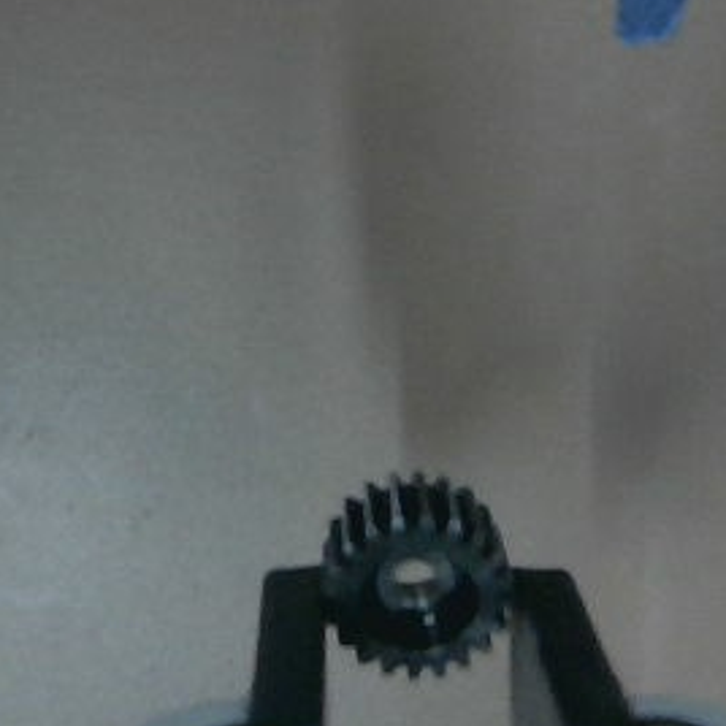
(1) Not the length, the width: how wide is the bearing gear in cm? Use a full sentence.
Solution: The width of the bearing gear is 2.3 cm.
